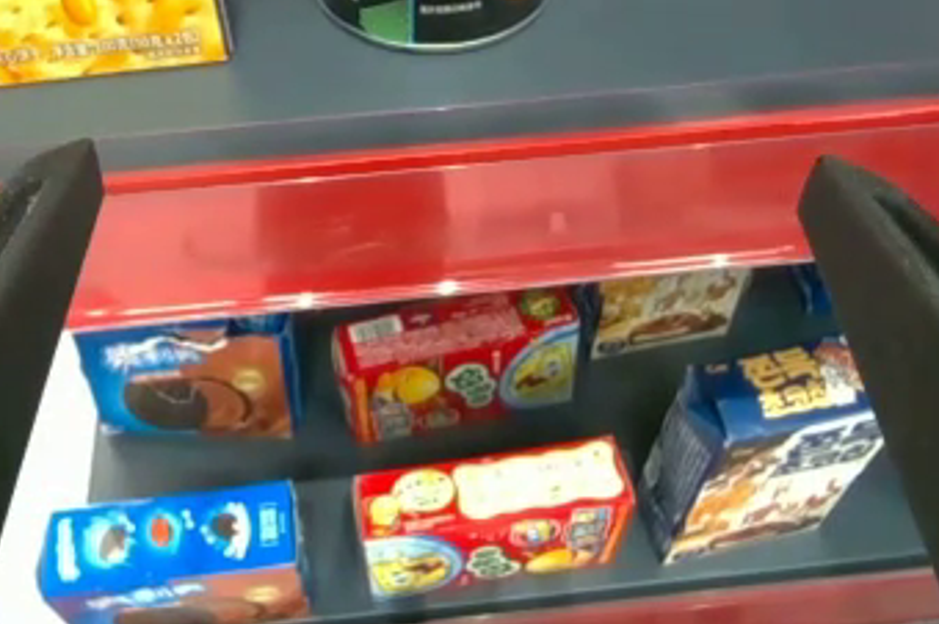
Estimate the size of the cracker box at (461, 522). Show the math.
True span ≈ 14.2 cm
Edge pixels: (362, 538), (632, 497)
Apparent span = √((632 − 362)² + (538 − 497)²) = 273 px
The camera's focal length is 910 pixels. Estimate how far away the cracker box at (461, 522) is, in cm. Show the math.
Depth = focal length × true span / apparent span = 910 × 14.2 / 273 = 47.3 cm
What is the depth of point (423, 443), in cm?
56.9
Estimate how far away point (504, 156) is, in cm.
22.0
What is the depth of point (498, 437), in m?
0.564
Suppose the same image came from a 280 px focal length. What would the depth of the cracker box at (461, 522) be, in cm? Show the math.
Depth = focal length × true span / apparent span = 280 × 14.2 / 273 = 14.6 cm
